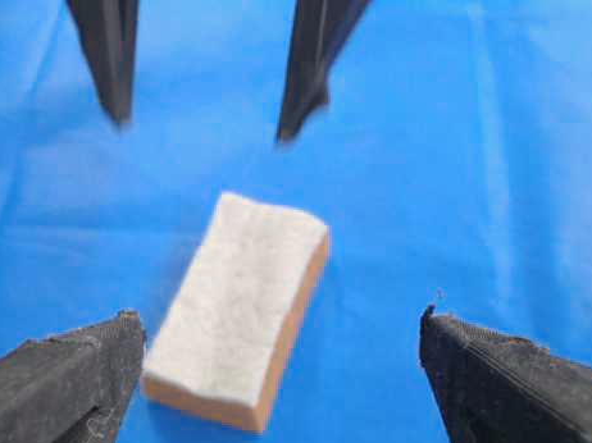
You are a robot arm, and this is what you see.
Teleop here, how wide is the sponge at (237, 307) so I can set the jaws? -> 2.4 in
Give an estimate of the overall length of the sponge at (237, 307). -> 4.2 in
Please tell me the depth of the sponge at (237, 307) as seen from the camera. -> 14.3 in
